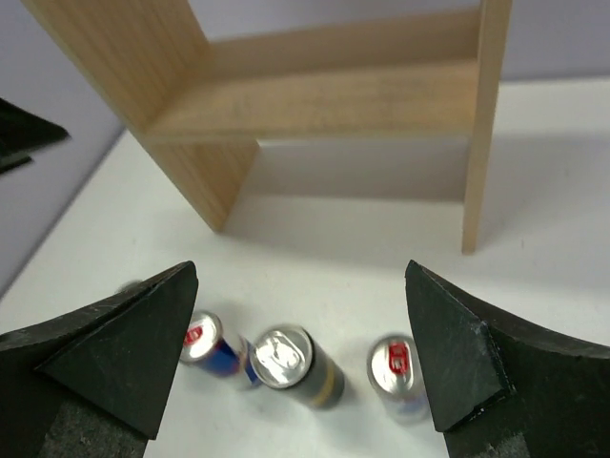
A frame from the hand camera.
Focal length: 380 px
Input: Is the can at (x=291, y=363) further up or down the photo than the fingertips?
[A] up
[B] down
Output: B
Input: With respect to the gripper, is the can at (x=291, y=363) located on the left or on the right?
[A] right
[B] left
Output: B
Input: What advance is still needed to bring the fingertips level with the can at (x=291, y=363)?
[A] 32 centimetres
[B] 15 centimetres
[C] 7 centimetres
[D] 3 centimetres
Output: D
